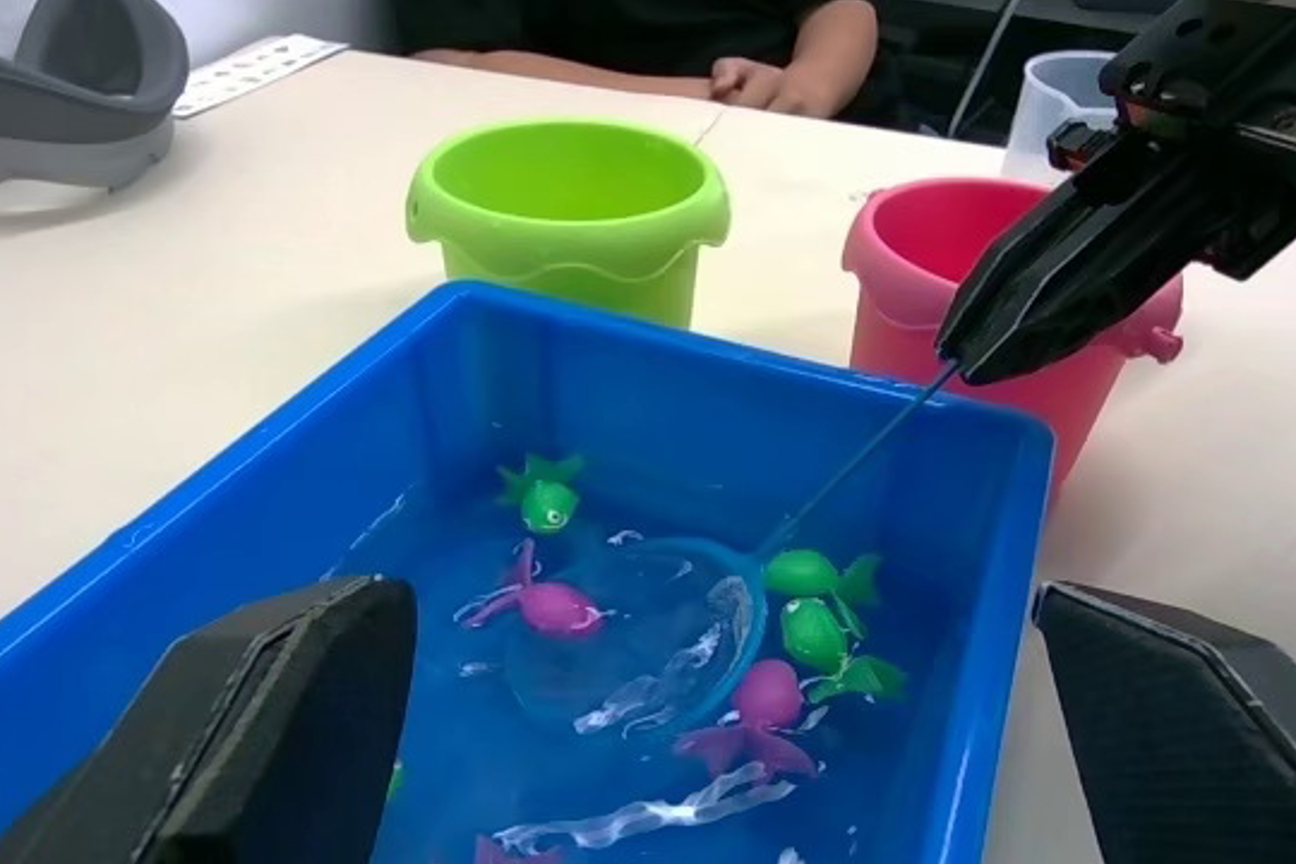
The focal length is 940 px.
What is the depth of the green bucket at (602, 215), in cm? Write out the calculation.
Actual span ~ 11.3 cm
Edges: (415, 174), (720, 241)
Span in the image = sqrt((720 - 415)**2 + (241 - 174)**2) = 312 px
Distance from the camera = focal length * actual span / span in the image = 940 * 11.3 / 312 = 34.0 cm
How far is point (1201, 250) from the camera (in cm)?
21.7
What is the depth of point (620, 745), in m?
0.238
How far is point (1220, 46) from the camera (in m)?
0.200
